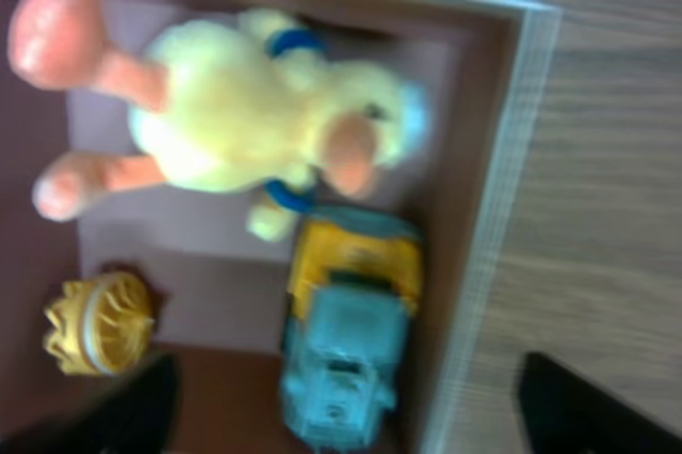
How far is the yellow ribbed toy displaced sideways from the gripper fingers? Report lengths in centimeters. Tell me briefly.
Should be 11.6 cm left.
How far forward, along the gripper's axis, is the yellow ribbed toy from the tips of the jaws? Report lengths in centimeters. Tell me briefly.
About 8.2 cm, forward only.
